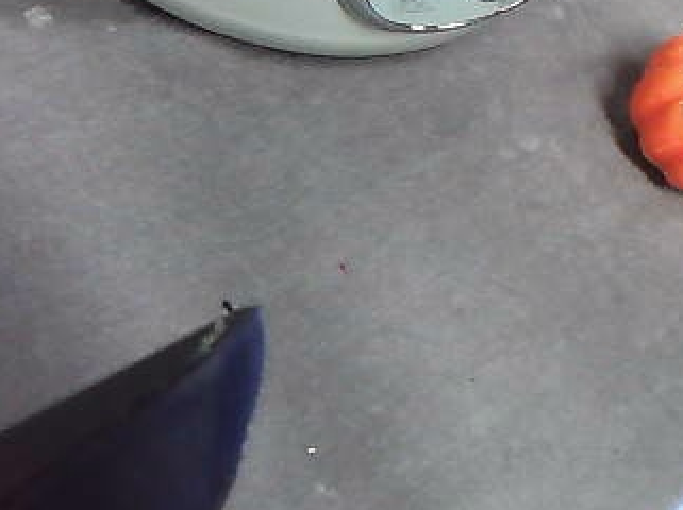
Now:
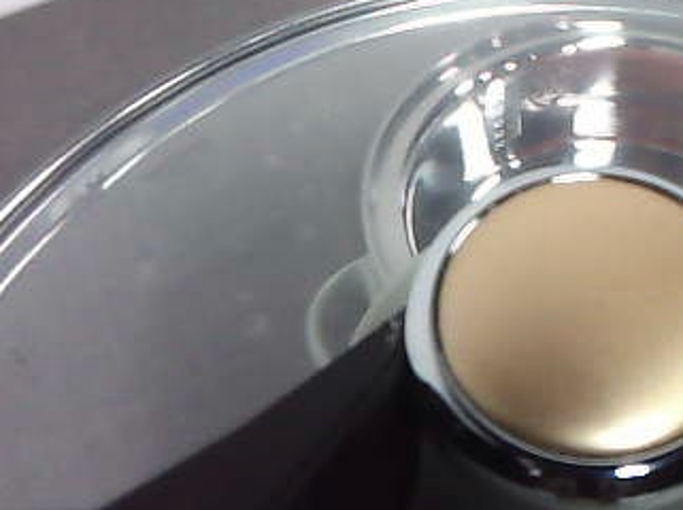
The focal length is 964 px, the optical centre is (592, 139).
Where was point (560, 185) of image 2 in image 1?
out of view
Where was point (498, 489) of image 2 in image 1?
moved
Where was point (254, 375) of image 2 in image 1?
out of view
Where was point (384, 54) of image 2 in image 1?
out of view
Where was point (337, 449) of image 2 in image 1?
on the gripper
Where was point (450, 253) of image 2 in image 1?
out of view
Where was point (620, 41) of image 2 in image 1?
out of view
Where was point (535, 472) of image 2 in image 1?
moved
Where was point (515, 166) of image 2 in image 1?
out of view
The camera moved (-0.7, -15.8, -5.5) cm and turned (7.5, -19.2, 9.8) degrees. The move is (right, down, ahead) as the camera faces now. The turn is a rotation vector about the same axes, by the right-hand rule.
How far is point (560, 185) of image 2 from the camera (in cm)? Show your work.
In image 1: out of view, so can't triangulate
Depth ≈ 11.9 cm
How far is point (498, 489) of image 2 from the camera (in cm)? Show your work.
In image 1: it moved, so can't triangulate
Depth ≈ 11.1 cm
